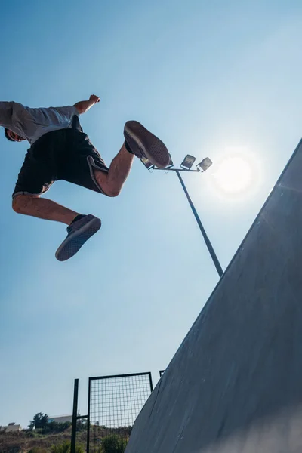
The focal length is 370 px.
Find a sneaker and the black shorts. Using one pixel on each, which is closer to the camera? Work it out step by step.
Sneaker: at (146, 144), depth ≈ 194.5 cm
Black shorts: at (60, 162), depth ≈ 223.7 cm
Compare the depths: 194.5 < 223.7
Answer: sneaker
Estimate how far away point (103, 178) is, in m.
2.112
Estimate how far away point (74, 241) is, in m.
2.077
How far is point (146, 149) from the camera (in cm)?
194.5
